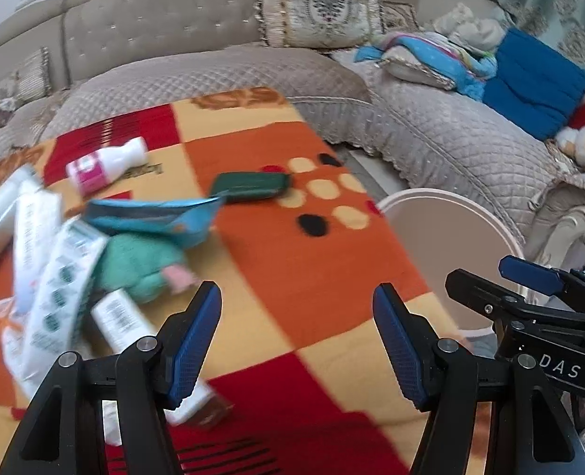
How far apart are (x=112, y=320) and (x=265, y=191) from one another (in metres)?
0.195

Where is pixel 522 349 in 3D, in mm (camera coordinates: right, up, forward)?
(97, -50, 88)

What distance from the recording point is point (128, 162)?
1.072ft

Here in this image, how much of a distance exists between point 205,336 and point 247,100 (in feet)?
1.604

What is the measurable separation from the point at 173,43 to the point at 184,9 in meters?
0.193

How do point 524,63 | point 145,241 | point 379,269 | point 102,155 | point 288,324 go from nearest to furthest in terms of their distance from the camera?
point 145,241 < point 288,324 < point 379,269 < point 102,155 < point 524,63

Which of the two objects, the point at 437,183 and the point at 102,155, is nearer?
the point at 102,155

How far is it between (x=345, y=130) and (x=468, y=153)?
0.603 m

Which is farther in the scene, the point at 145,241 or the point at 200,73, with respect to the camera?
the point at 200,73

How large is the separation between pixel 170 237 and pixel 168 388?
0.547ft

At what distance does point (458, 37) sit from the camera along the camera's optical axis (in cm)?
87.5

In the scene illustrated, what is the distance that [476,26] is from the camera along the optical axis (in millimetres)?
810

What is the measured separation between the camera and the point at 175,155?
1.208 ft

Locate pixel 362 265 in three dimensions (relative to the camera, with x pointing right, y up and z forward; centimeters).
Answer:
(6.3, -2.6, 25.7)

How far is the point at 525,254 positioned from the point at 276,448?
0.771 metres

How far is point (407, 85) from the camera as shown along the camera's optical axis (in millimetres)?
939

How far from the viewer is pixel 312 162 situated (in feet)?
1.179

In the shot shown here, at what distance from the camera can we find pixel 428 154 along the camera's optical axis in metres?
0.864

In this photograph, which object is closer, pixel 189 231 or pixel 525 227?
pixel 189 231

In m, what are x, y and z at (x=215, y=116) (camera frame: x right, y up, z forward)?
(-0.130, 0.203, 0.447)

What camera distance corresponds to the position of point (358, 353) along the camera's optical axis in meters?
0.202

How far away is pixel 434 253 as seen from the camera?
52.4cm

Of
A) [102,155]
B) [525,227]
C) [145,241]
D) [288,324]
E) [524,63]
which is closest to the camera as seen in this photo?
[145,241]
